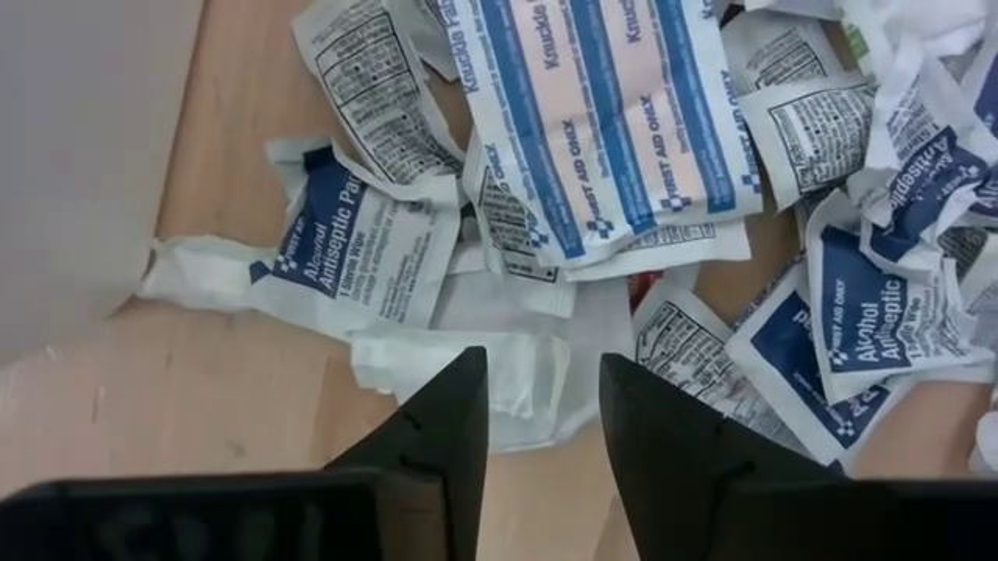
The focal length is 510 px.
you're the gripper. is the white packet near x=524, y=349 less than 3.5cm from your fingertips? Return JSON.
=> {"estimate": true}
